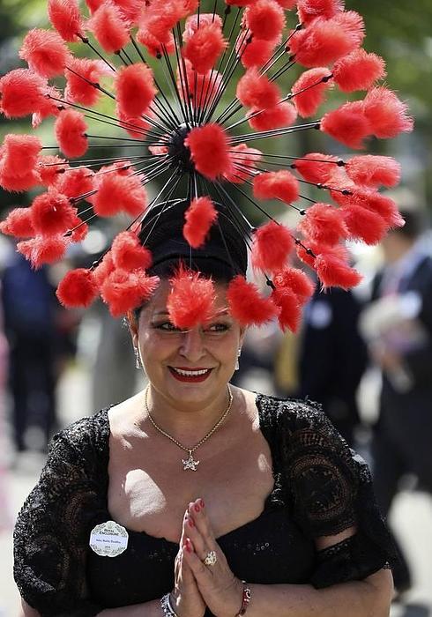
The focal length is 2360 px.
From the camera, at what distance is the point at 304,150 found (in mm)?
20484

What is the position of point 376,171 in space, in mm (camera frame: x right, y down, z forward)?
(409, -348, 5988)

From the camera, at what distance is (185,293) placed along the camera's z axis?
572 centimetres

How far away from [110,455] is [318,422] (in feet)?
1.88

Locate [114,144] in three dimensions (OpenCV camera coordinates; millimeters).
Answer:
(-263, -422, 6090)

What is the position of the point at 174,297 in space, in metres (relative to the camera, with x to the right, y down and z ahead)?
(-0.10, -0.03, 5.74)

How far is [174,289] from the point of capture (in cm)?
580

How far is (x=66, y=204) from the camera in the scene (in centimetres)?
598

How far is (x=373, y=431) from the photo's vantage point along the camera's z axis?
1355 cm

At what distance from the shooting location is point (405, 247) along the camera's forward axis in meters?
14.1

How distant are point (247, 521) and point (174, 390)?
401 mm

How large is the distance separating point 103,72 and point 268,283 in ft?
2.27

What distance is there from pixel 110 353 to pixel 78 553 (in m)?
11.3

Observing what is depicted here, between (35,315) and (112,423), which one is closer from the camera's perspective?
(112,423)

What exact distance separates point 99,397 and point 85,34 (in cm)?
1180

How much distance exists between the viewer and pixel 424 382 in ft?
42.5

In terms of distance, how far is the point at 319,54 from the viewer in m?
5.78

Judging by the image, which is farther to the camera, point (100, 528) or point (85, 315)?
point (85, 315)

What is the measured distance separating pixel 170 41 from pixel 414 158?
176 feet

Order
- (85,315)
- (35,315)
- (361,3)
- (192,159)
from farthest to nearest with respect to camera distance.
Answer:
1. (85,315)
2. (35,315)
3. (361,3)
4. (192,159)

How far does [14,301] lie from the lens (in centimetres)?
1972

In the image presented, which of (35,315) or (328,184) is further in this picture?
(35,315)

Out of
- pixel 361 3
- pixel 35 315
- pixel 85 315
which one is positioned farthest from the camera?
pixel 85 315
